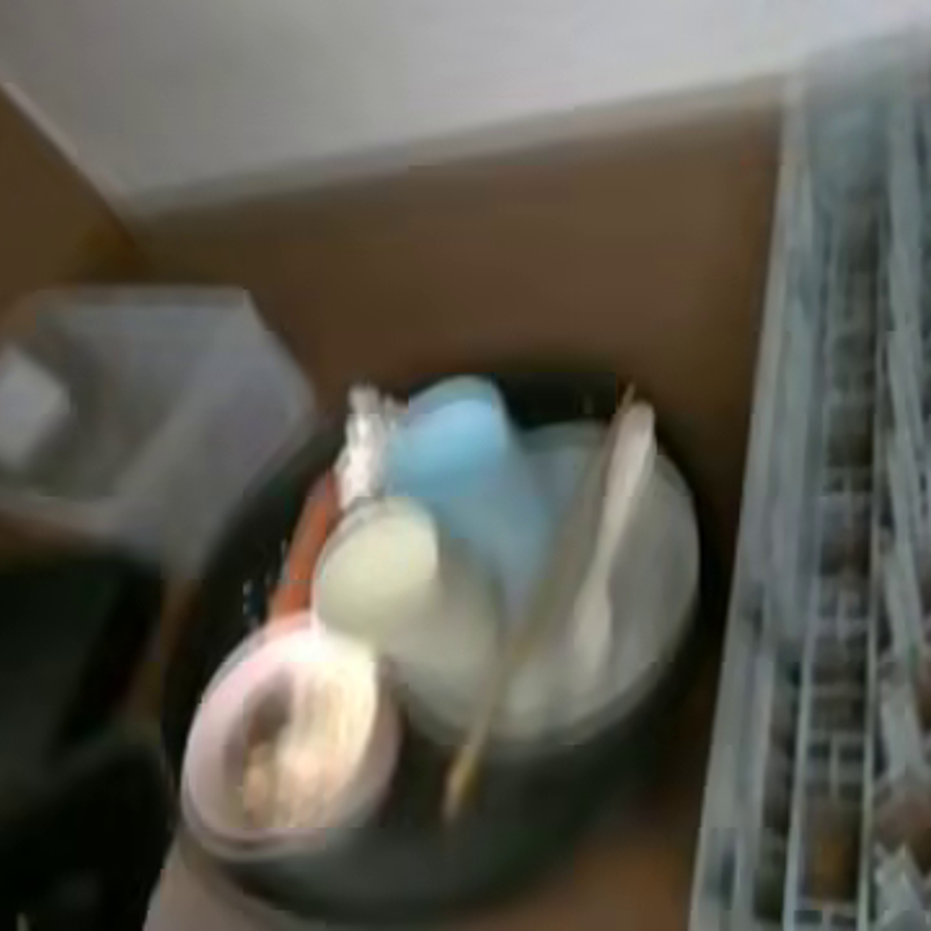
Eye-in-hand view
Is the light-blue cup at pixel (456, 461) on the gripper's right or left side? Left
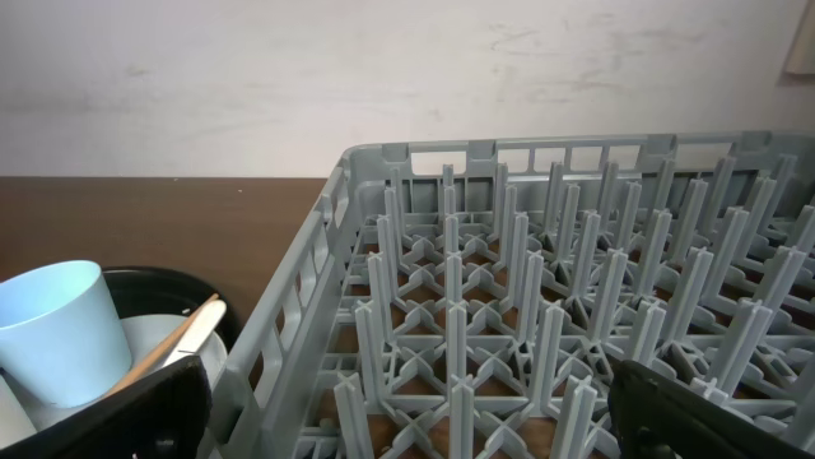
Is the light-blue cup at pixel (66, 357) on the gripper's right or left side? Left
